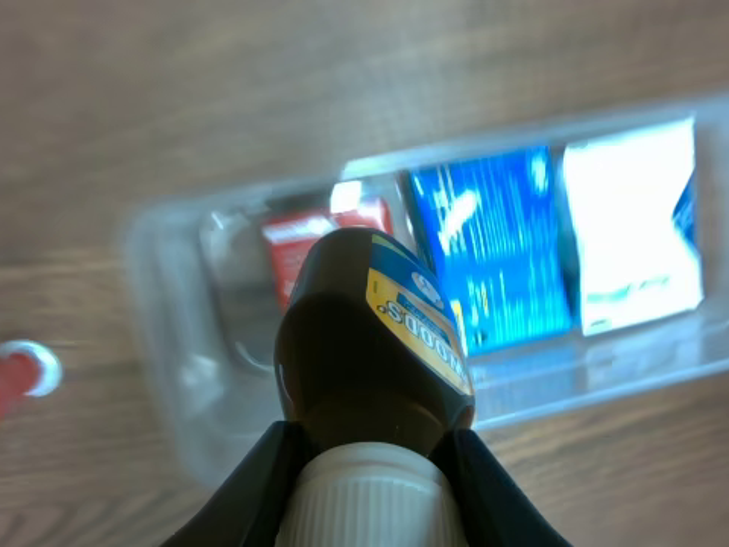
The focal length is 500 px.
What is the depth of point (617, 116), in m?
0.323
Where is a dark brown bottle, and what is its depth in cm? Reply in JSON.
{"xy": [371, 371], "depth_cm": 9.8}
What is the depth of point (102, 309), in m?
0.302
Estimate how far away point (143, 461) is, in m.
0.321
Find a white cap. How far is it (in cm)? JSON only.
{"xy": [374, 494], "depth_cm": 7.2}
